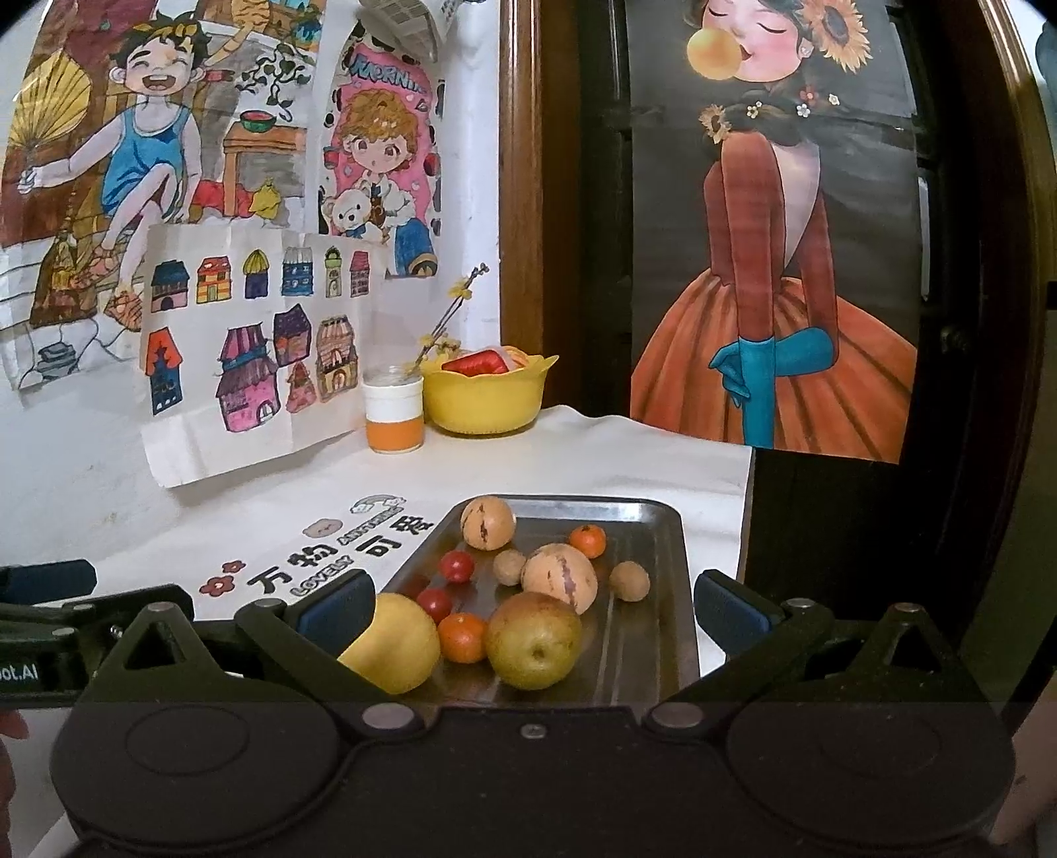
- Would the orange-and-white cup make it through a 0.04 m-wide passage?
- no
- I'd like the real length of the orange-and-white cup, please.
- 0.115 m
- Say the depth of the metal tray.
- 0.276 m
